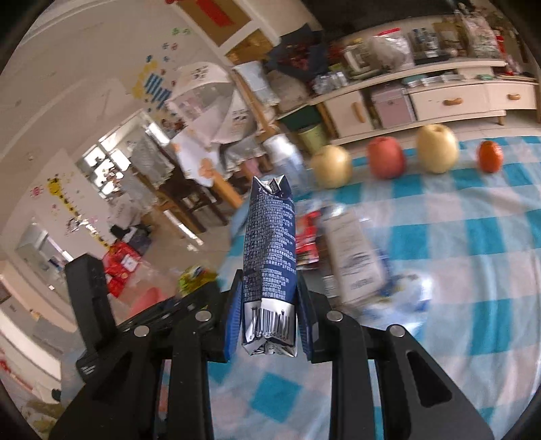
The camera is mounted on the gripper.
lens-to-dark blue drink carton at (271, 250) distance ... 113 millimeters
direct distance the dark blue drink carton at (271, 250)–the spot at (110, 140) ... 5056 millimeters
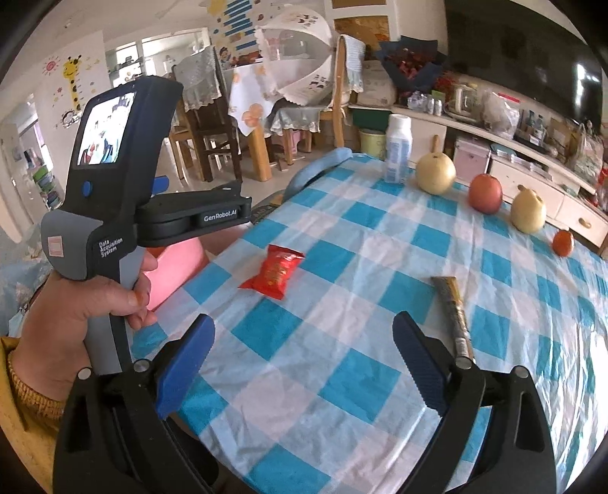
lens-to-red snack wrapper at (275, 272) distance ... 253 millimeters
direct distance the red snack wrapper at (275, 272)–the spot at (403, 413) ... 193 millimeters
